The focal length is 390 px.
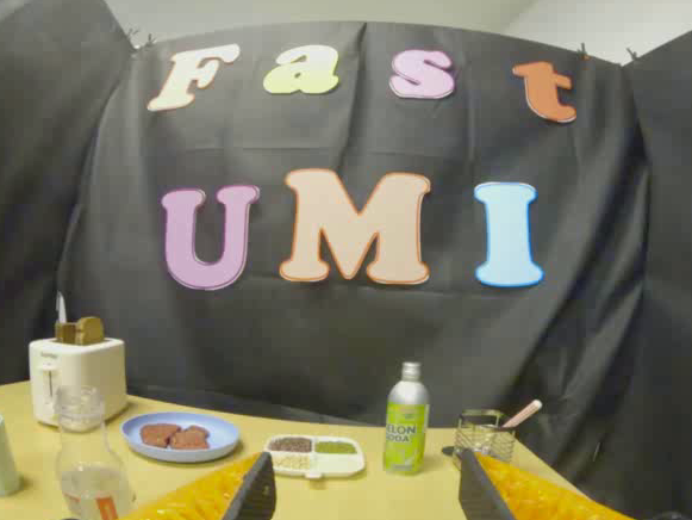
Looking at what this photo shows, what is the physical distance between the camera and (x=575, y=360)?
762 millimetres

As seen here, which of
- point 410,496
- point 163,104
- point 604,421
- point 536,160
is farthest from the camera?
point 163,104

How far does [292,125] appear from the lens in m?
1.090

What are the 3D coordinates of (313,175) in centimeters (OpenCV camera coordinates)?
(-8.8, -25.9, 102.6)

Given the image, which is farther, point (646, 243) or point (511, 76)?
point (511, 76)

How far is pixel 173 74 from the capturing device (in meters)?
1.252

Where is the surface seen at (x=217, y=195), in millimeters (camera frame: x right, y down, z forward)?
(-369, -220, 1072)

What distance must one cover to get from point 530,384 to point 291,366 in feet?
1.916

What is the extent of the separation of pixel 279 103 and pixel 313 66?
0.200m

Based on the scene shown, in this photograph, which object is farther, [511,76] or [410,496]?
[511,76]

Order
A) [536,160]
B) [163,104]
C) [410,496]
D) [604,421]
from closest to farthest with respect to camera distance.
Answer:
[410,496] < [604,421] < [536,160] < [163,104]

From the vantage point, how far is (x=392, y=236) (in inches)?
37.54

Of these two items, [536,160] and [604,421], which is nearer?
[604,421]

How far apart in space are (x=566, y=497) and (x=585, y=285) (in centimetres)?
88.4

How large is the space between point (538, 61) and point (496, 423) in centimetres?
124.9

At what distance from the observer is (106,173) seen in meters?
1.158

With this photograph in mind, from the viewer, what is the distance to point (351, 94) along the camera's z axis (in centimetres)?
108.8

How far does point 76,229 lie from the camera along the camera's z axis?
1.120m

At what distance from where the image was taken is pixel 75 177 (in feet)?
3.752

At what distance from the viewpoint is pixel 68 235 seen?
3.629 ft

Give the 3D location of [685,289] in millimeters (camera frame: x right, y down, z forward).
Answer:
(711, 43, 594)

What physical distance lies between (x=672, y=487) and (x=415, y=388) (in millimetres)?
639

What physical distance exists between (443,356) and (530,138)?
722 millimetres
